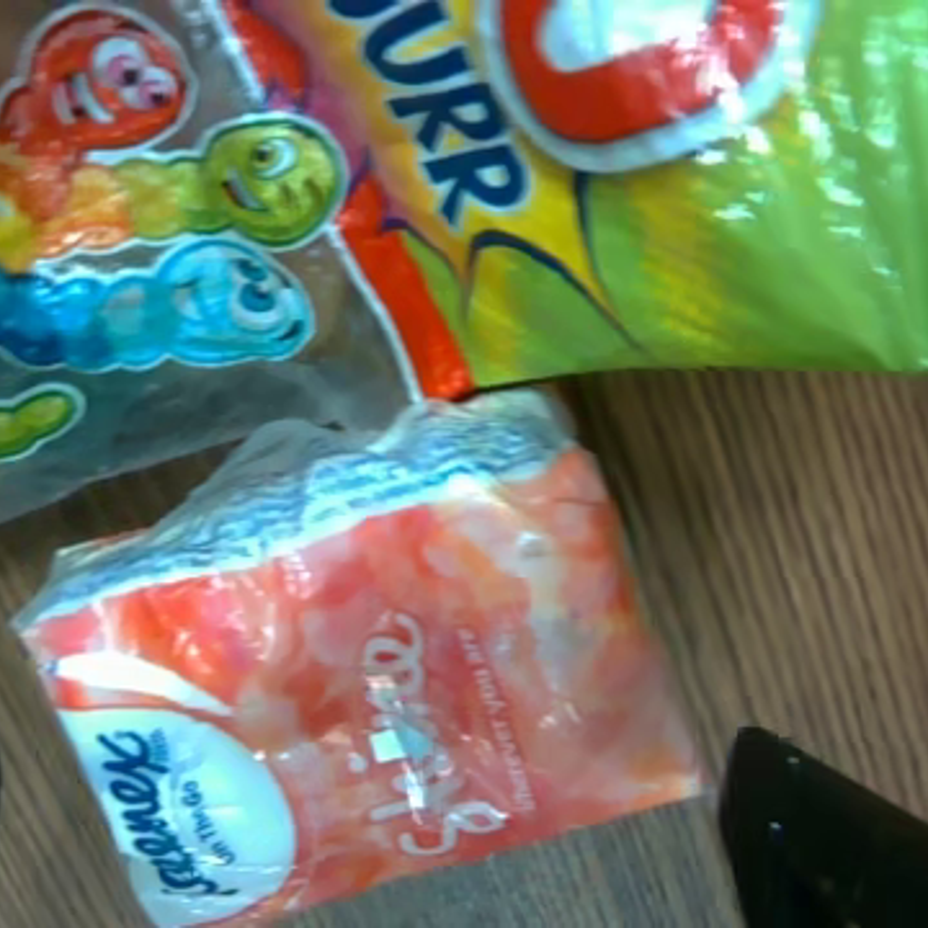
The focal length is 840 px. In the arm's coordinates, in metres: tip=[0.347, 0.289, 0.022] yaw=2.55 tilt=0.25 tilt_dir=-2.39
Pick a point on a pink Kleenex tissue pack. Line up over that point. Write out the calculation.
Pink Kleenex tissue pack: at (367, 674)
Going straight down, the gripper lands at: (356, 768)
Gap right in the image ≈ 0.001 m
Gap up in the image ≈ 0.011 m
Image right, in the arm's axes = (cos(yaw), sin(yaw)) = (cos(2.55), sin(2.55)) = (-0.830, 0.558)
Image up, in the arm's axes = (-sin(yaw), cos(yaw)) = (-0.558, -0.830)
Move = gap right × image right + gap up × image up = 0.001 × (-0.830, 0.558) + 0.011 × (-0.558, -0.830) = (-0.007, -0.009) m
New position = tip + move = (0.347, 0.289) + (-0.007, -0.009) = (0.340, 0.280) m
Distance to move = √((-0.007)² + (-0.009)²) = 0.011 m
Lined up already (within 0.02 m)? 0.011 < 0.02, so yes
